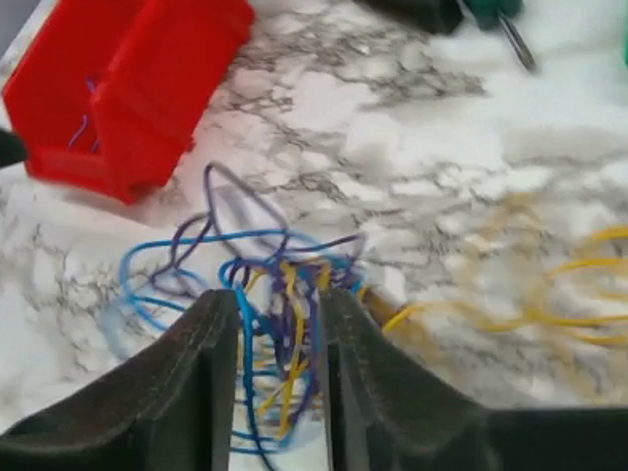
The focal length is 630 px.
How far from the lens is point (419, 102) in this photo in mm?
334

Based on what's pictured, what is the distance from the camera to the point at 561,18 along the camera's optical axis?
1.022 feet

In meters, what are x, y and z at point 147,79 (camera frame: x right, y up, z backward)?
(-0.101, 0.095, -0.376)

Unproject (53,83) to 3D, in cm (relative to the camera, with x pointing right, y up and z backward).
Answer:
(-18.7, 10.9, -44.3)

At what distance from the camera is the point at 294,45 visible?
409 millimetres

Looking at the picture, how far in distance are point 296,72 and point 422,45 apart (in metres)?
0.09

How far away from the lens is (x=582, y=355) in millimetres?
239

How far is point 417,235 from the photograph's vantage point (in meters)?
0.30

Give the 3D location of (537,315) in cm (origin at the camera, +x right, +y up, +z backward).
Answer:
(9.0, -3.2, -25.4)

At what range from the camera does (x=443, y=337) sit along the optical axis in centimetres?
27.0

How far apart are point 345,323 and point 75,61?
40.6cm

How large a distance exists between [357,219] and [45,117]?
0.26 meters

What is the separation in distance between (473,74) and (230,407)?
0.25m

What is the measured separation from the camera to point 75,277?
1.373 feet

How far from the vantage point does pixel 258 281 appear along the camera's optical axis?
1.093ft

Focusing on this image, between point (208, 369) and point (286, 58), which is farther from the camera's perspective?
point (286, 58)

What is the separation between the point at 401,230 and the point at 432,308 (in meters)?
0.04

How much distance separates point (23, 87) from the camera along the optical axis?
429 mm

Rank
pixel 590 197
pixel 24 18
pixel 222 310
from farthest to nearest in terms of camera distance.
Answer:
pixel 24 18 → pixel 590 197 → pixel 222 310

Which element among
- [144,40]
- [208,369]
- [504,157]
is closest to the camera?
[208,369]

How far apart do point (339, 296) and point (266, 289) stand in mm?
195

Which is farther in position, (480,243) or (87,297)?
(87,297)

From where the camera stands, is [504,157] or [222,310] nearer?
[222,310]
